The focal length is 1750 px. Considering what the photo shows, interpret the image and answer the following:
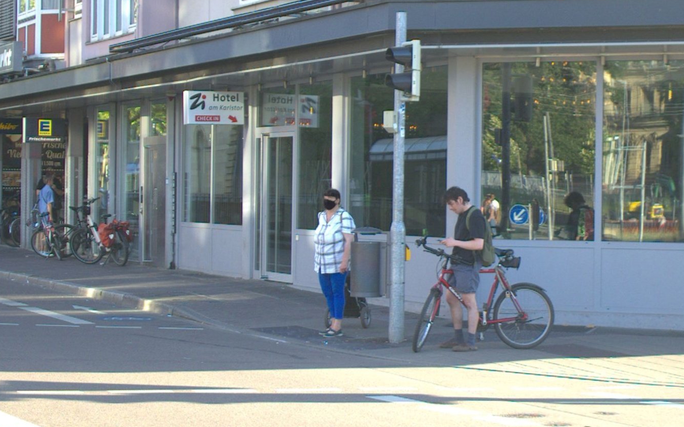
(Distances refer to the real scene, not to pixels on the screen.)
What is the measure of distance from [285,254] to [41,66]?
10993 millimetres

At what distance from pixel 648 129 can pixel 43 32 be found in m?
15.0

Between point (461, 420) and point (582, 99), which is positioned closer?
point (461, 420)

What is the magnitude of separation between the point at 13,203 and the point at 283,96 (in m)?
17.0

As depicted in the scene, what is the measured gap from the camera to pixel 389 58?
2233cm

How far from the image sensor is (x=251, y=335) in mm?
19020

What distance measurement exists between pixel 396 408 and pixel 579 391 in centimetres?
239

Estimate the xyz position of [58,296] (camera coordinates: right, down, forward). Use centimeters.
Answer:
(-389, 113, 2398)

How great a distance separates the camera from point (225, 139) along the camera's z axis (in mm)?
28115

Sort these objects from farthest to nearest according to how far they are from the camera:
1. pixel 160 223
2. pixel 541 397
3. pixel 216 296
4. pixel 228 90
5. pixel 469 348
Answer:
pixel 160 223 → pixel 228 90 → pixel 216 296 → pixel 469 348 → pixel 541 397

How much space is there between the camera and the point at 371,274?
60.6ft

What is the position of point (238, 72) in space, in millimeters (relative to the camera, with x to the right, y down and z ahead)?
(-1494, -2031, 25349)

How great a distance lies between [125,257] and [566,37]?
14.4 metres

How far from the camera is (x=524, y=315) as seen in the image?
1780cm

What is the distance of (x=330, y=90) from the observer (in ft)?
88.5

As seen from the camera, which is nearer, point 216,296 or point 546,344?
point 546,344

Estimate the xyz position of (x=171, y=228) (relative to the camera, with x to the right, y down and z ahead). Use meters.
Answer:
(-3.05, 0.27, 31.25)

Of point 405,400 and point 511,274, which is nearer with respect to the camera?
point 405,400

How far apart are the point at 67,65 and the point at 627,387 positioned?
871 inches

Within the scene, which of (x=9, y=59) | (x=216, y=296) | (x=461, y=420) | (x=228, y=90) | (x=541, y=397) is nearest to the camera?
(x=461, y=420)

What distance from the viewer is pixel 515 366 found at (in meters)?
16.2

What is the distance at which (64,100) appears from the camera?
34.9 metres

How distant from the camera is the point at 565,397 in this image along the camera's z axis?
45.3 feet
